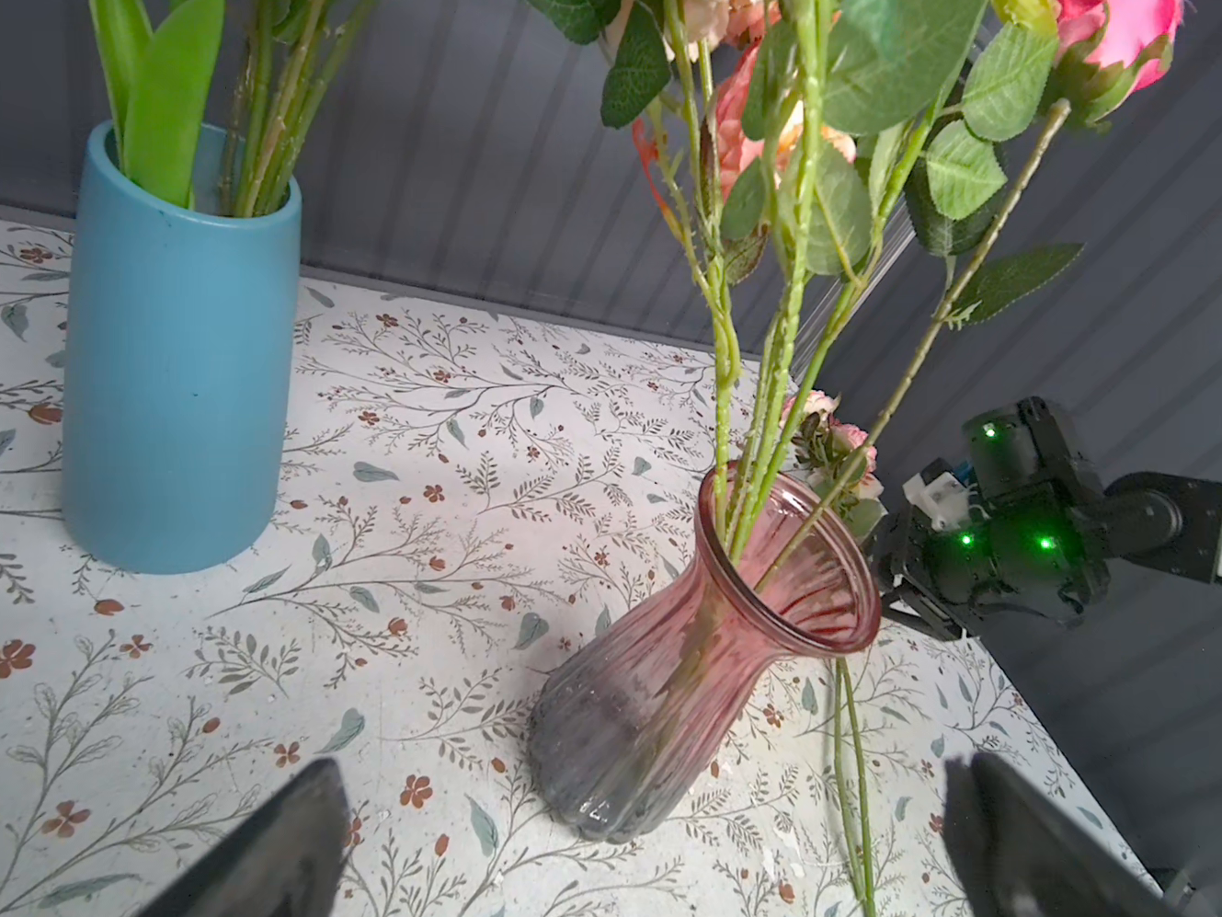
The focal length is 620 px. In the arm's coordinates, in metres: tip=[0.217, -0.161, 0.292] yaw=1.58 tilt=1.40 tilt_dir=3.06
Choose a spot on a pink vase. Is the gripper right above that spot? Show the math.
Pink vase: pixel (634, 714)
Going straight down, the gripper lands: below the image
Gap right in the image: about 0.088 m
Gap up in the image: about 0.124 m
Image right, in the arm's axes = (cos(yaw), sin(yaw)) = (cos(1.58), sin(1.58)) = (-0.009, 1.000)
Image up, in the arm's axes = (-sin(yaw), cos(yaw)) = (-1.000, -0.009)
Move = gap right * image right + gap up * image up = 0.088 * (-0.009, 1.000) + 0.124 * (-1.000, -0.009) = (-0.125, 0.087) m
New position = tip + move = (0.217, -0.161) + (-0.125, 0.087) = (0.092, -0.074) m
Length of the move = sqrt((-0.125)^2 + 0.087^2) = 0.152 m
Lined up (within 0.02 m)? 0.152 >= 0.02, so no
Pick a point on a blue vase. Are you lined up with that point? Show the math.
Blue vase: pixel (181, 284)
Going straight down, the gripper lands: below the image
Gap right in the image: about -0.157 m
Gap up in the image: about 0.186 m
Image right, in the arm's axes = (cos(yaw), sin(yaw)) = (cos(1.58), sin(1.58)) = (-0.009, 1.000)
Image up, in the arm's axes = (-sin(yaw), cos(yaw)) = (-1.000, -0.009)
Move = gap right * image right + gap up * image up = -0.157 * (-0.009, 1.000) + 0.186 * (-1.000, -0.009) = (-0.185, -0.159) m
New position = tip + move = (0.217, -0.161) + (-0.185, -0.159) = (0.032, -0.320) m
Length of the move = sqrt((-0.185)^2 + (-0.159)^2) = 0.244 m
Lined up (within 0.02 m)? 0.244 >= 0.02, so no
